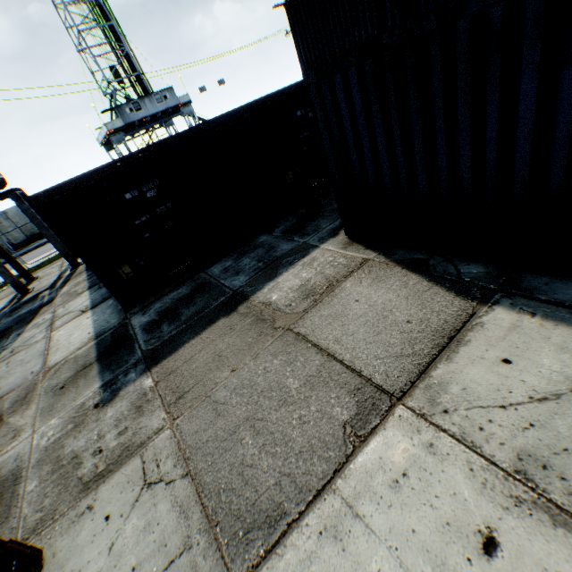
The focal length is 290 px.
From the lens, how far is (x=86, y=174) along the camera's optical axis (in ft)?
19.4

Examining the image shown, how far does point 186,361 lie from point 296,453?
2.54 metres

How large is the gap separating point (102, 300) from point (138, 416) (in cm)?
553

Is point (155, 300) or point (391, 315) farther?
point (155, 300)

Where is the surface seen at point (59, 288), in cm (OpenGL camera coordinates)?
(-879, -9, -1110)

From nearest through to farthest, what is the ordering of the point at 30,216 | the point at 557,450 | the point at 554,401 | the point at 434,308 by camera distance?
the point at 557,450
the point at 554,401
the point at 434,308
the point at 30,216

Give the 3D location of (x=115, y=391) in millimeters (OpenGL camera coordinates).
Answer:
(-2800, -1727, -4703)

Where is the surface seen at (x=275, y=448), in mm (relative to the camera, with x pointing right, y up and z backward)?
(-107, -1693, -2984)

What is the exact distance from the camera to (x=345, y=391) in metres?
3.22

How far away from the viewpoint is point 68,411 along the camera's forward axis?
4711 millimetres

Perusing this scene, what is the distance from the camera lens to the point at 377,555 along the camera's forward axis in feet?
6.82

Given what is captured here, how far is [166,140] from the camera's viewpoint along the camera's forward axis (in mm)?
6562

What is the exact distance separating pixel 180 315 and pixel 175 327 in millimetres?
403

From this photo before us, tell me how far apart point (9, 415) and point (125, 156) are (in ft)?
18.0

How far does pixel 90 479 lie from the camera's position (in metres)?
3.49

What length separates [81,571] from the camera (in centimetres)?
269

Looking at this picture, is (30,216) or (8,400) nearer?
(8,400)

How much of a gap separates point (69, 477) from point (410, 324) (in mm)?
4747

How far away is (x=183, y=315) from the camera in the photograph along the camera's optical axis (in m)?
5.91

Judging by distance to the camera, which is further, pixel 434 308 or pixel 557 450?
pixel 434 308

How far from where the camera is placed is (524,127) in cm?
297

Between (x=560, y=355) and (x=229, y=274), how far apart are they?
569cm

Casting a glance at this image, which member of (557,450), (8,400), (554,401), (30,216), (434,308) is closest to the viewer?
(557,450)
